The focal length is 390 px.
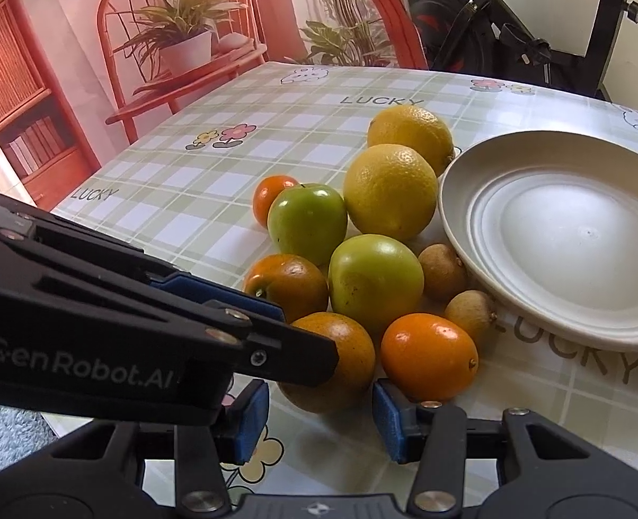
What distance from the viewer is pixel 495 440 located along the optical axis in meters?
0.081

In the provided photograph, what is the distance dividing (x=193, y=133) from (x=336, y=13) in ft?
2.720

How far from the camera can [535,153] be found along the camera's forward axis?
0.838 feet

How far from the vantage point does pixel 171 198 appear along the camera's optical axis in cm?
33.6

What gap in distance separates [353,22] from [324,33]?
11.2cm

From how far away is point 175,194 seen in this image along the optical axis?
1.121ft

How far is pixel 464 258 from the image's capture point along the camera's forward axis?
17.9 centimetres

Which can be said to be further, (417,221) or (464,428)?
(417,221)

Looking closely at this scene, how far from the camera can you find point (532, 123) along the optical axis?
32.6 cm

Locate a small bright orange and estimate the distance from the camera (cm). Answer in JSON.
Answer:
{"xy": [427, 357], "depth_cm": 13.3}

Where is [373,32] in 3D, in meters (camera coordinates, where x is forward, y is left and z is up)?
(1.070, -0.167, 0.698)

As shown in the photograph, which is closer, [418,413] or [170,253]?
[418,413]

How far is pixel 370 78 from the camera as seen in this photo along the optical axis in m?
0.469

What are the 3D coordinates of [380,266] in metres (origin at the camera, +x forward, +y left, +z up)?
(0.171, -0.027, -0.003)

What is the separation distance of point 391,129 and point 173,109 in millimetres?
799

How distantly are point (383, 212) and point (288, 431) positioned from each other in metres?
0.120

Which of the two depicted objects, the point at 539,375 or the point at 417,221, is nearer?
the point at 539,375

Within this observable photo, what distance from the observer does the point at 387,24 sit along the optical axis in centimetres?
107.4
